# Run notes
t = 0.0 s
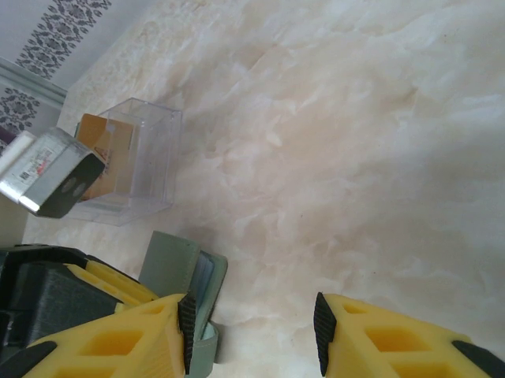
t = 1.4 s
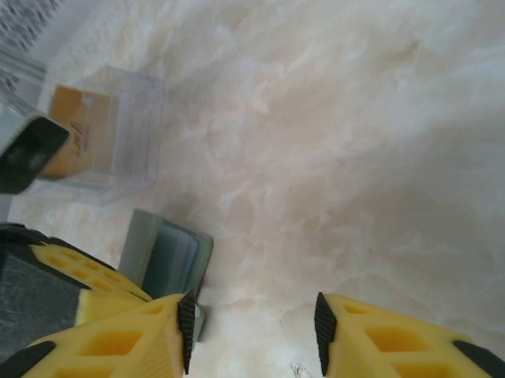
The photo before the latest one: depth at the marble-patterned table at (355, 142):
173 millimetres.
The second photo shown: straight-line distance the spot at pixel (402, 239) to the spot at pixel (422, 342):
66 millimetres.
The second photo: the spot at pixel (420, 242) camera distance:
119 millimetres.
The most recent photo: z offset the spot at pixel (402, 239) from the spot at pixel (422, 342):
60 millimetres.
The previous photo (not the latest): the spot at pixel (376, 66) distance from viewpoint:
180 millimetres.
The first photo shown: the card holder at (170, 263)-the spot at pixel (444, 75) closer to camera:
The spot at pixel (444, 75).
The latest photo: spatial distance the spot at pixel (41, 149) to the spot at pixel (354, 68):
164 millimetres.
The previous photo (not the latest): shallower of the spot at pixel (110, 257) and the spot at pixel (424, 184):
The spot at pixel (424, 184).
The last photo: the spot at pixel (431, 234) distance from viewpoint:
118 millimetres.
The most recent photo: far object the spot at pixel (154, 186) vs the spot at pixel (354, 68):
The spot at pixel (154, 186).
